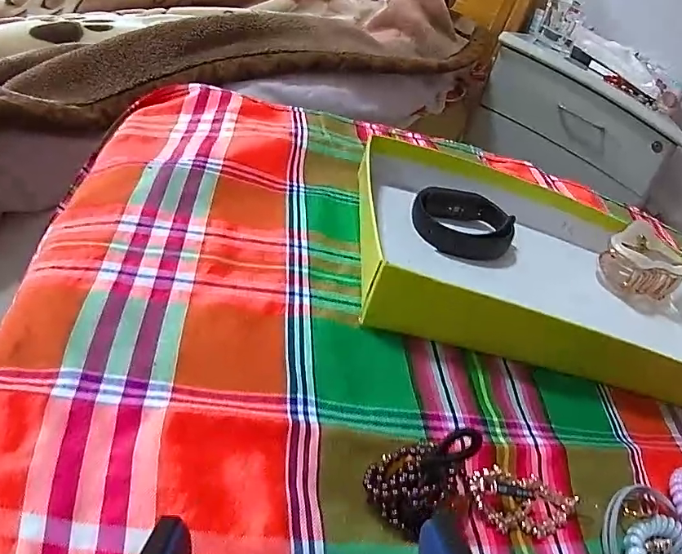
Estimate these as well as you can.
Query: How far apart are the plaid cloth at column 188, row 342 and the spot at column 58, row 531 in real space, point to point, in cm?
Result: 8.7 centimeters
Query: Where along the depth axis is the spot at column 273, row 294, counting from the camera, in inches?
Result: 8.6 inches
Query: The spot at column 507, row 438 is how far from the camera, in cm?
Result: 18.9 centimeters
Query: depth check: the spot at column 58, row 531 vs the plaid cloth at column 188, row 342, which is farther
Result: The plaid cloth at column 188, row 342
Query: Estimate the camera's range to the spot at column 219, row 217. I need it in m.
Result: 0.255 meters
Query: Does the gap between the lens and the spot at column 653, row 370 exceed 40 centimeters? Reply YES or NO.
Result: NO
